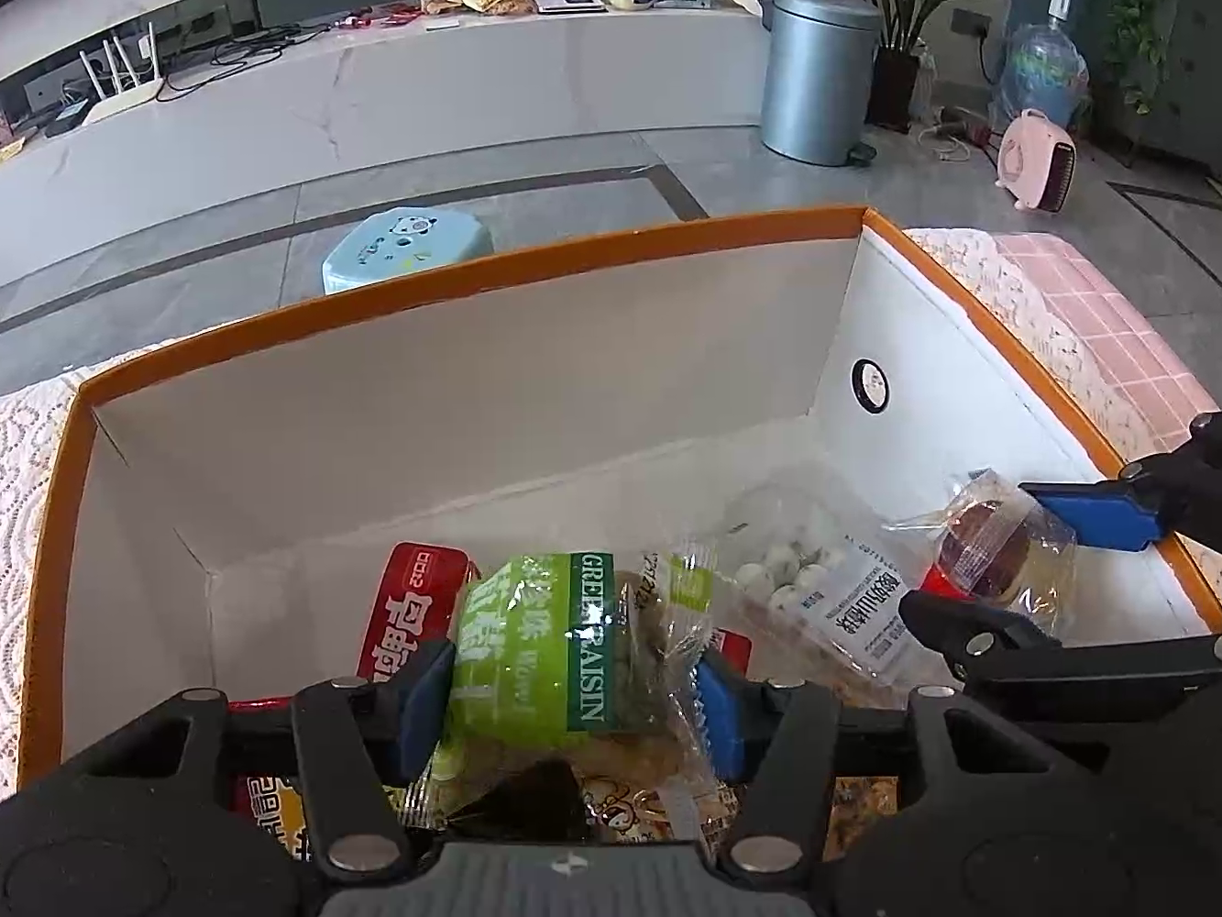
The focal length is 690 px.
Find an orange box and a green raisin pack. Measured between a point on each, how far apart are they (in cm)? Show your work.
Orange box: at (474, 270), depth: about 20.0 cm
Green raisin pack: at (538, 650), depth: about 12.9 cm
Gap across the image: about 10.1 cm
Depth gap = 20.0 - 12.9 = 7.1 cm
Distance = sqrt(gap across the image^2 + depth gap^2) = sqrt(10.1^2 + 7.1^2) = 12.3 cm
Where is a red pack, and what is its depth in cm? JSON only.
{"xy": [410, 613], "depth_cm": 22.8}
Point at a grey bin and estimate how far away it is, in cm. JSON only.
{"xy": [818, 82], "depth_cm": 119.9}
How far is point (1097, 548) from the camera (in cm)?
15.7
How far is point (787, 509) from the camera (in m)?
0.274
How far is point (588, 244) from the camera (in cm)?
20.6
